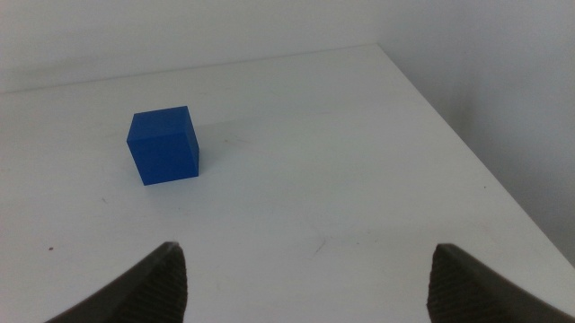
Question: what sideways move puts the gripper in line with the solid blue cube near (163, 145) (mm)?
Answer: 117 millimeters left.

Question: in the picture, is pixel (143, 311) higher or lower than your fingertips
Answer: Lower.

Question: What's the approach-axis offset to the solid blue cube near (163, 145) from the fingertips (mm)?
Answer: 242 millimeters.

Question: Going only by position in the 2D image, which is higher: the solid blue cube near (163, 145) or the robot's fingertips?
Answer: The solid blue cube near (163, 145).

